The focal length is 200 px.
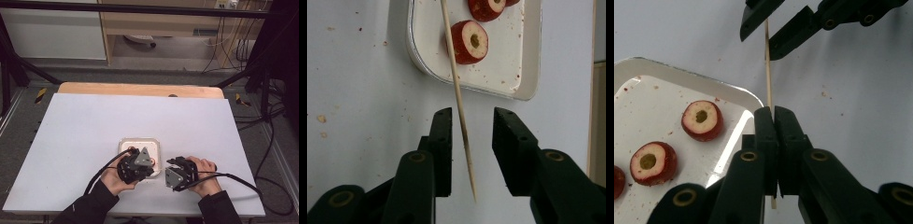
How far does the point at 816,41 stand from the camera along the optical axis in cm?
20.2

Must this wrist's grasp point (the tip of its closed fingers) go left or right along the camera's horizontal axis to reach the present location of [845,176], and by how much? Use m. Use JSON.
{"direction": "right", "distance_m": 0.021}

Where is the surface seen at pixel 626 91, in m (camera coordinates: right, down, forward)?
(-0.124, -0.018, 0.176)

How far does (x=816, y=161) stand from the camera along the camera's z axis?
67 mm

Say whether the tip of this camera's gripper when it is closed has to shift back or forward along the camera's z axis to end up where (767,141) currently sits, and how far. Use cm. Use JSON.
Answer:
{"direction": "back", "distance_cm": 3.8}

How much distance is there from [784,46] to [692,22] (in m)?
0.127

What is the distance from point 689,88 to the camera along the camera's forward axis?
0.177 metres

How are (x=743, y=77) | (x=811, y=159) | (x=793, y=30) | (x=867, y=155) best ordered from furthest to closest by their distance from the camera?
(x=743, y=77) → (x=867, y=155) → (x=793, y=30) → (x=811, y=159)

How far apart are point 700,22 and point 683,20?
0.065 feet

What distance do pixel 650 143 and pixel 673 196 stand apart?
0.100m

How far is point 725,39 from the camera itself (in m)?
0.204

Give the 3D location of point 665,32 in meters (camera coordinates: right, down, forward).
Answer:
(-0.103, -0.085, 0.208)

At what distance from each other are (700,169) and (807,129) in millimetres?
89

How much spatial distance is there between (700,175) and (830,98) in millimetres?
124

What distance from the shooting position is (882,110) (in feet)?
0.572

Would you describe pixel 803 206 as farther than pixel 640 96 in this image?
No

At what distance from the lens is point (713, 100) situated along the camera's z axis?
0.569 ft

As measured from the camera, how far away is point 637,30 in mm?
209

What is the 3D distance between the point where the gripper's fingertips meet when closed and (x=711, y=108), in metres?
0.055

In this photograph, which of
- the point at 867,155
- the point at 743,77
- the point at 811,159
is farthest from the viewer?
the point at 743,77

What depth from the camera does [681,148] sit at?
15.7 cm

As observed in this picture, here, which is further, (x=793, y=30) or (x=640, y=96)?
(x=640, y=96)

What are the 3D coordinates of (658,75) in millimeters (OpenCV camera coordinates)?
(-96, -34, 179)

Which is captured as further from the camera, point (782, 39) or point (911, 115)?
point (911, 115)

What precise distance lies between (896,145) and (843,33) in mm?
116

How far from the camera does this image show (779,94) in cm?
18.0

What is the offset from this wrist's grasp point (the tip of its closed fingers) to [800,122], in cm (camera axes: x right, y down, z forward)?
(2.7, 0.1, 5.6)
